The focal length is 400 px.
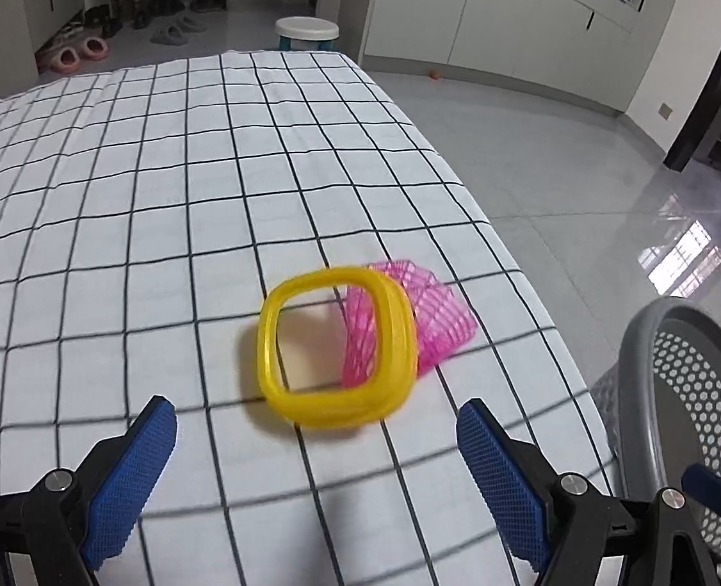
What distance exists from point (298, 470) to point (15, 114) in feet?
1.530

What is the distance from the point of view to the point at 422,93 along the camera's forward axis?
58.06 inches

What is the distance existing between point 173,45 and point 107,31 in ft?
2.011

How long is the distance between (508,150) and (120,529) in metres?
1.501

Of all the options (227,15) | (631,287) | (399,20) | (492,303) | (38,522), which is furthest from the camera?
(227,15)

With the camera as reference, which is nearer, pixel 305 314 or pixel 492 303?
pixel 305 314

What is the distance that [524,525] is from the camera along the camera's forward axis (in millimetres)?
69

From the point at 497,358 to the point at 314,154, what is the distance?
0.201 meters

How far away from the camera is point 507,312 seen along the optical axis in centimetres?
23.2

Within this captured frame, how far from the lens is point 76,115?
0.926 ft

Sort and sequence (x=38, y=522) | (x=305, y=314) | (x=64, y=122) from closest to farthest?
1. (x=38, y=522)
2. (x=305, y=314)
3. (x=64, y=122)

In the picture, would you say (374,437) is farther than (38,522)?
Yes

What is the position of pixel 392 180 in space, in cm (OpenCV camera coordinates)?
(2.5, -8.6, 29.2)

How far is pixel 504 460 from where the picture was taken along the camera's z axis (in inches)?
3.30

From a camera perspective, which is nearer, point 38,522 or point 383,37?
point 38,522

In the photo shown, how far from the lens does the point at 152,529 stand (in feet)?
0.410

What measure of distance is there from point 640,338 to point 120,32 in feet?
8.558

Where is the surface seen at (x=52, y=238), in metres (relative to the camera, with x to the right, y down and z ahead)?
(-0.199, -0.037, 0.196)

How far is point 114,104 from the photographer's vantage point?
0.303 meters

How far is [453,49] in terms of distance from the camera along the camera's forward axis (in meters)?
1.494

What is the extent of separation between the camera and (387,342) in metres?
0.150

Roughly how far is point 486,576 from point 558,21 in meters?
2.203

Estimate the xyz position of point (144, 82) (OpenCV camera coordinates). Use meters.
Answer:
(-0.229, -0.233, 0.336)
